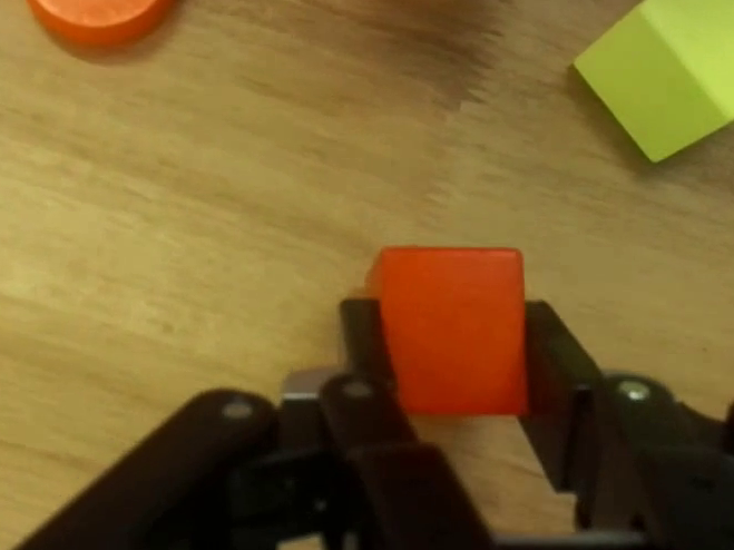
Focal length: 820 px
Operator: Along the viewing direction, how far away is the red block at pixel column 452, row 301? No need to be exact.
Robot: 6 inches
Operator: Tell me the distance from the viewpoint to the yellow-green block at pixel column 694, row 55. No need to be exact.
Robot: 8 inches
Operator: The spot at pixel column 391, row 200 — depth? No need to be exact.
Robot: 8 inches
